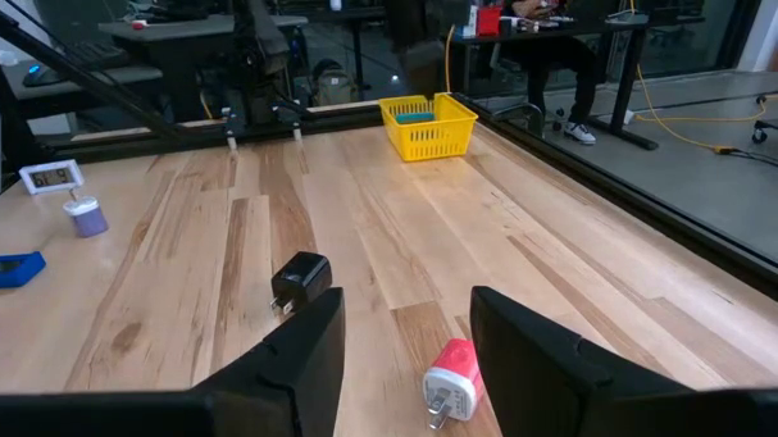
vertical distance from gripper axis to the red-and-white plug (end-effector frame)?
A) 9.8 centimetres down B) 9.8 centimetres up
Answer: A
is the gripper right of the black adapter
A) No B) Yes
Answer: B
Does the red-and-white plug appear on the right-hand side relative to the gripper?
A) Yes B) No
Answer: A
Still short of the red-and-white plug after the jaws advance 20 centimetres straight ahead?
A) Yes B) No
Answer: B
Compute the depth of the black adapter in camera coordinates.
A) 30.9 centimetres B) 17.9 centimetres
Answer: A
